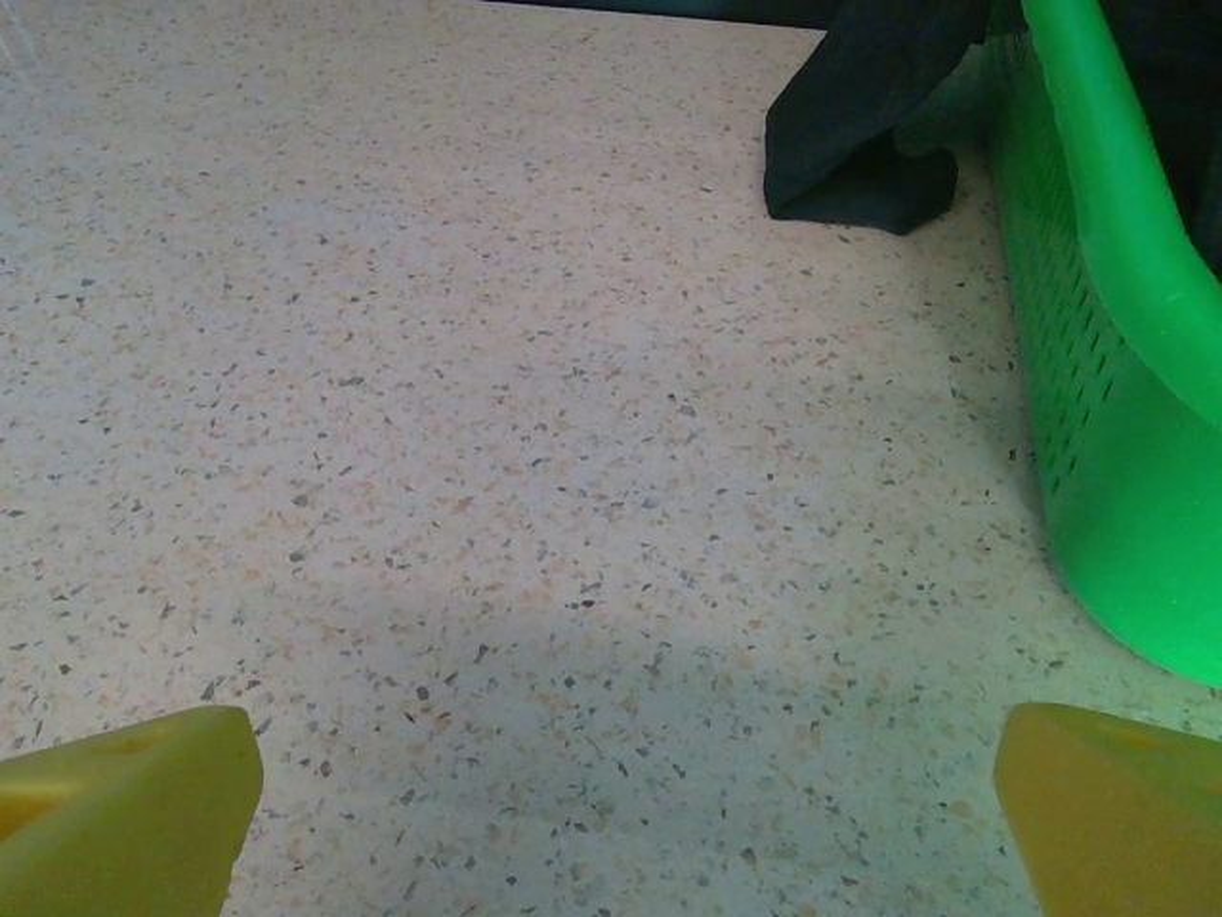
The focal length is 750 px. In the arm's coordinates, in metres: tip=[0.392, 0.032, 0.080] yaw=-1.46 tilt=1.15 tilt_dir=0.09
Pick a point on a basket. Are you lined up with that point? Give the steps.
Basket: pixel (1117, 300)
Going straight down, the gripper lands at: (609, 866)
Gap right in the picture ≈ 0.085 m
Gap up in the picture ≈ 0.070 m
Picture right, in the arm's axes = (cos(yaw), sin(yaw)) = (cos(-1.46), sin(-1.46)) = (0.111, -0.994)
Picture up, in the arm's axes = (-sin(yaw), cos(yaw)) = (0.994, 0.111)
Move = gap right · picture right + gap up · picture up = 0.085 · (0.111, -0.994) + 0.070 · (0.994, 0.111) = (0.079, -0.077) m
Target = tip + move = (0.392, 0.032) + (0.079, -0.077) = (0.471, -0.045) m
Distance to move = √(0.079² + (-0.077)²) = 0.110 m
Lined up (within 0.02 m)? 0.110 ≥ 0.02, so no
